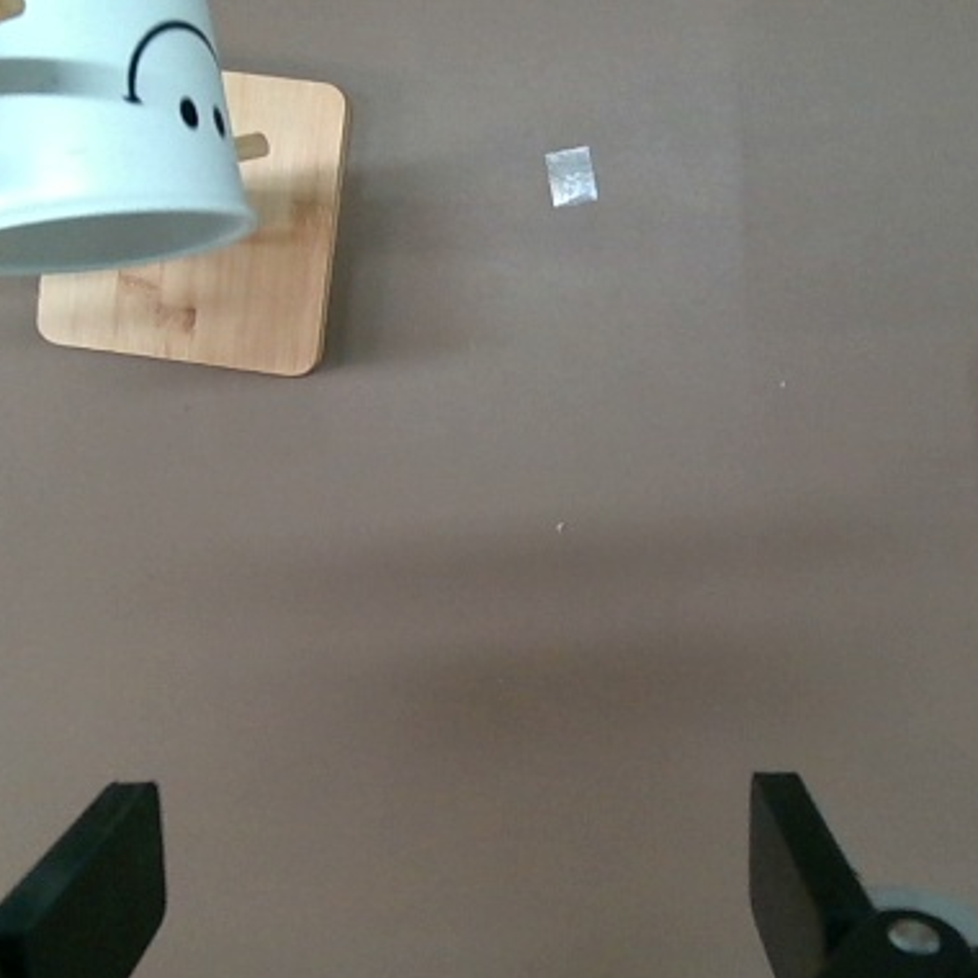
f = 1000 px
Question: Find a tiny pale scrap and give the pixel.
Answer: <570, 178>

Question: Where in the image can you see the cup?
Answer: <68, 88>

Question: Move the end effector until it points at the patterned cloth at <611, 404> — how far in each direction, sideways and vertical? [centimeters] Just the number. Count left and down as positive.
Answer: no patterned cloth in this image

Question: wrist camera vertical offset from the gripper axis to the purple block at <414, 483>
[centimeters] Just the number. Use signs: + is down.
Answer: not found

